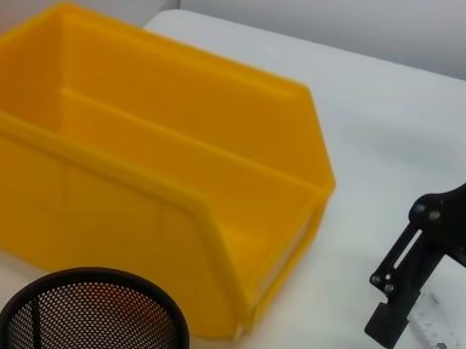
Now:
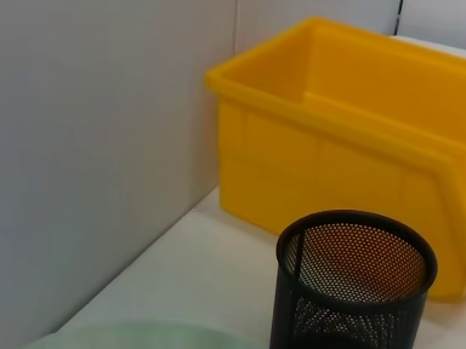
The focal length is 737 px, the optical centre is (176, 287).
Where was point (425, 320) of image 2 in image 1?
out of view
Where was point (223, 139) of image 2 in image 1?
out of view
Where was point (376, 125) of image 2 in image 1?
[144, 130]
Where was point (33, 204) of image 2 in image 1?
out of view
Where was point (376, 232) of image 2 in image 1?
[124, 290]
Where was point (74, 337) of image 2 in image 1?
out of view
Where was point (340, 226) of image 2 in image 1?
[81, 285]
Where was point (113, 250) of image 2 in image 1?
out of view
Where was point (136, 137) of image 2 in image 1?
out of view
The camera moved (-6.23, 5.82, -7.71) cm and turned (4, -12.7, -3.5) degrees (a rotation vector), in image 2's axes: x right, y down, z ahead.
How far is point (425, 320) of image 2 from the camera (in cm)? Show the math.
In image 1: out of view, so can't triangulate
Estimated depth ≈ 50.5 cm
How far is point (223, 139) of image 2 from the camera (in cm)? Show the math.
In image 1: out of view, so can't triangulate
Estimated depth ≈ 55.1 cm
